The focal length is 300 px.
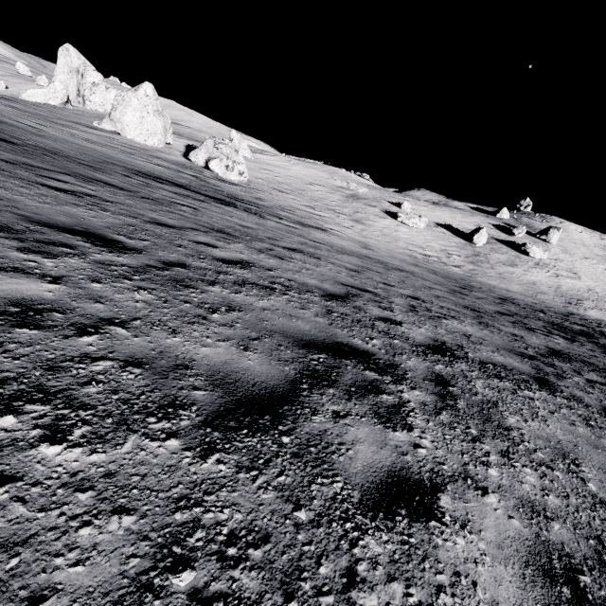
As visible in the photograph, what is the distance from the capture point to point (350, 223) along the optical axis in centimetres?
2942

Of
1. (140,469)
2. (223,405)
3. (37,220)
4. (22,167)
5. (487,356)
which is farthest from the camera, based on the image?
(22,167)

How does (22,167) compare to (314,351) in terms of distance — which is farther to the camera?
(22,167)

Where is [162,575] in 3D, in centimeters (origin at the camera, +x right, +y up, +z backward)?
(-55, -107, -119)

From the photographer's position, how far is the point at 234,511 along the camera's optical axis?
152 centimetres

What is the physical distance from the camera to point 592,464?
3295 mm

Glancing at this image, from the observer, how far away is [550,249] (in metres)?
43.4

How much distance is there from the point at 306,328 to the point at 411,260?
21.4 metres

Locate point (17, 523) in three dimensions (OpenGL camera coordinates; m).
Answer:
(-1.12, -0.86, -1.19)

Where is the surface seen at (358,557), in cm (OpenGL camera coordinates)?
(28, -127, -152)

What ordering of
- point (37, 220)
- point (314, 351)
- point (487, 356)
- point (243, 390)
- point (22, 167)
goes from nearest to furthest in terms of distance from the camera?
point (243, 390)
point (314, 351)
point (37, 220)
point (487, 356)
point (22, 167)

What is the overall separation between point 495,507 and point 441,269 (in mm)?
25848

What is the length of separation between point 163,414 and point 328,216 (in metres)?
28.2

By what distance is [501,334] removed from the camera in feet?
27.7

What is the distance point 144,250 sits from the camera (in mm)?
4707

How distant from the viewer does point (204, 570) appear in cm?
125

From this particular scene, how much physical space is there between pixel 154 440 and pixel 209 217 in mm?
9246

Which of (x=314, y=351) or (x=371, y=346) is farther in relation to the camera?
(x=371, y=346)

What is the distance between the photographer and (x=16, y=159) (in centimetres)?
756

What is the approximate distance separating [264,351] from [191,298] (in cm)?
124

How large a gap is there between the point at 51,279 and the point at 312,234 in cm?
1411

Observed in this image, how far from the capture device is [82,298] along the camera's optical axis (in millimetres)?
2820

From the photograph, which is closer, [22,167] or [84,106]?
[22,167]
